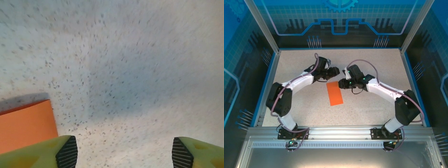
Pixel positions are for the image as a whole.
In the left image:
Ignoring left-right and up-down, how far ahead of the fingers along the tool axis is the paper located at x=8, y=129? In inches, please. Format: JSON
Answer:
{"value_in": 2.4}
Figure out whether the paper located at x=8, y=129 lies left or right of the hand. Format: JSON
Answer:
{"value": "left"}
